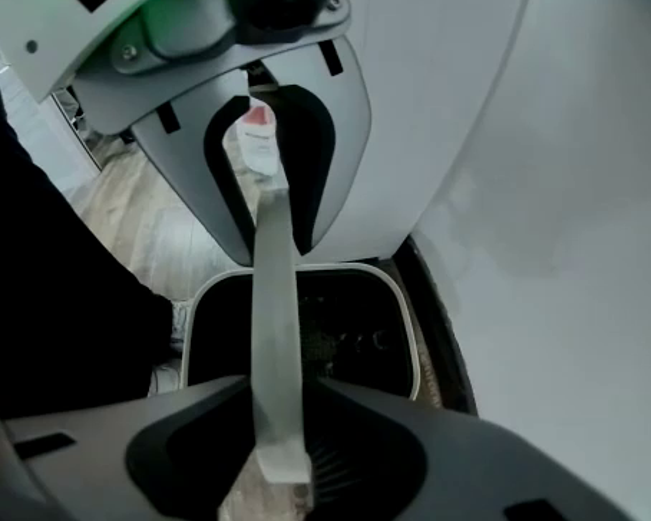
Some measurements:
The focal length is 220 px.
Prompt: Give a pixel on the handle strip, and its distance along the optical axis in centimeters.
Response: <268, 316>, 7.7 cm

Prompt: Estimate depth: the point at <366, 85>. I need it in centimeters.
Response: 21.2

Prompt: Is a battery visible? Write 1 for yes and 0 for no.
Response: 0

Prompt: Not the pixel distance, the real one: how far is the point at <416, 128> from the point at <273, 180> in centimeters?
Response: 54.3

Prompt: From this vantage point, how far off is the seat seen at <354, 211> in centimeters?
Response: Not found

